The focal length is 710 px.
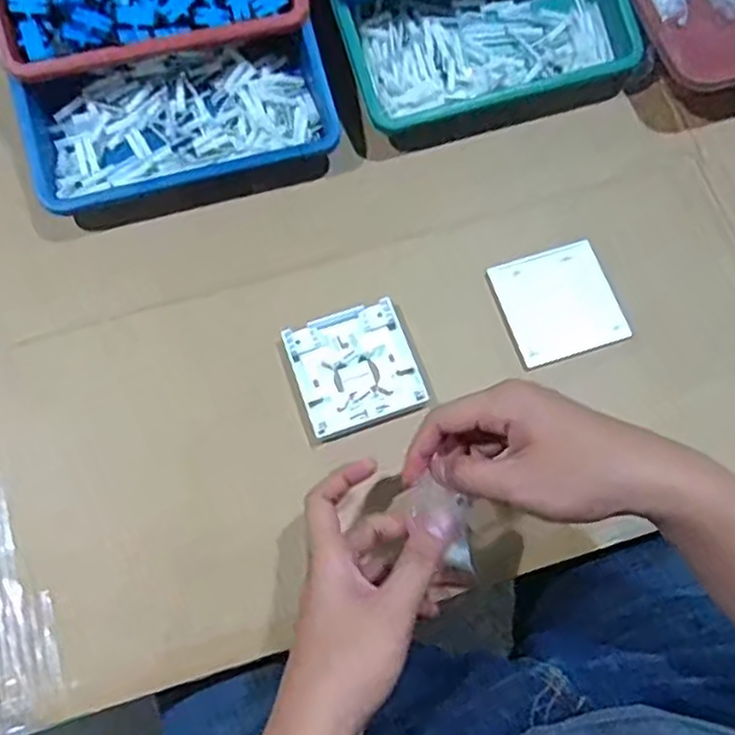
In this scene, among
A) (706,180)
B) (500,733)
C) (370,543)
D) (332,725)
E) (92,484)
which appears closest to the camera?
(332,725)

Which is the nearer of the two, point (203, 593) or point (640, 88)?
point (203, 593)

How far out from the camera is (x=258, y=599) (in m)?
0.483

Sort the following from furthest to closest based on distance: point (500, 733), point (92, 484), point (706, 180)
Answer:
point (706, 180), point (92, 484), point (500, 733)

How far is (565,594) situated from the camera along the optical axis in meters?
0.509

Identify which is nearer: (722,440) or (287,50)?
(722,440)

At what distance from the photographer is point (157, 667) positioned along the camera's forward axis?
0.470 m

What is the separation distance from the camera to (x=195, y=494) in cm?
51.2

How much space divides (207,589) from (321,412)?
0.144m

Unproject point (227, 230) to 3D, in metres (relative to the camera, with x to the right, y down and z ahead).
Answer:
(-0.114, -0.111, 0.573)

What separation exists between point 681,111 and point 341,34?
291 millimetres

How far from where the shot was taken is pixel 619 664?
0.420 m

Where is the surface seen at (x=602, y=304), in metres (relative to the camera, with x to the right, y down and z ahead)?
(0.181, -0.049, 0.544)

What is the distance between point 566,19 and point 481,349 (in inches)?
11.54

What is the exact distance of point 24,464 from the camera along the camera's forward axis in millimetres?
508

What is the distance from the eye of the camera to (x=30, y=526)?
49.7 centimetres

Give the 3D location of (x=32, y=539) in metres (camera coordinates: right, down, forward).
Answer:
(-0.234, 0.120, 0.494)

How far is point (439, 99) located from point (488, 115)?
1.72 inches

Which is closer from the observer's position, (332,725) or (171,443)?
(332,725)

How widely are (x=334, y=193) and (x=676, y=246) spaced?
0.278 m

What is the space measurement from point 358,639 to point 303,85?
1.430 ft

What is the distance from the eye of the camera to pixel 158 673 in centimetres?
46.9

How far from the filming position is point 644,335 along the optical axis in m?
0.543
